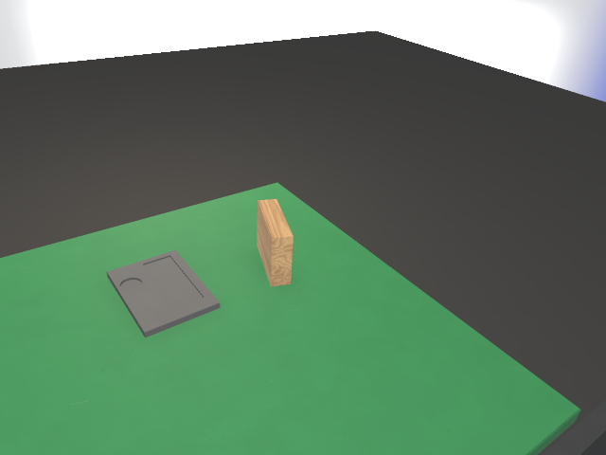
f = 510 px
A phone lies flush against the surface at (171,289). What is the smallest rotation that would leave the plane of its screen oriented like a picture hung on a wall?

Approx. 90°

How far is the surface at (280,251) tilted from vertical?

Approx. 0°

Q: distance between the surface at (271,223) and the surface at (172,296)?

Approx. 7.6 in

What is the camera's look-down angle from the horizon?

Approx. 33°

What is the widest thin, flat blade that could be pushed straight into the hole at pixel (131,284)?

Approx. 1.3 in

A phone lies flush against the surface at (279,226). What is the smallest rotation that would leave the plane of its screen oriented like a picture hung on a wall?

Approx. 90°

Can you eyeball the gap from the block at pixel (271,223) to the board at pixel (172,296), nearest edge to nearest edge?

Approx. 3.7 in

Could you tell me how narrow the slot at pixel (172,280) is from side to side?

Approx. 1.9 in

